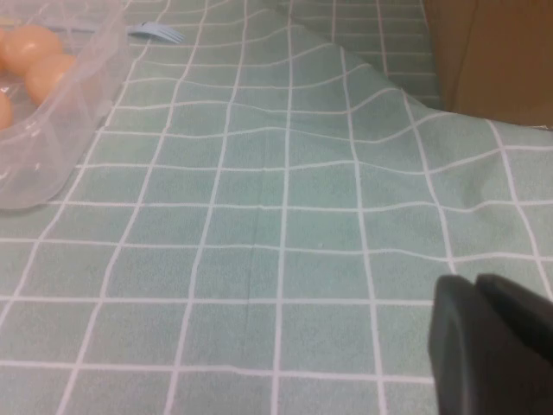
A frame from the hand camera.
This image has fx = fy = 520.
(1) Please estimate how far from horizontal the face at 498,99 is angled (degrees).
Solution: 90°
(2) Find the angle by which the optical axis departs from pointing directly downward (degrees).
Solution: 48°
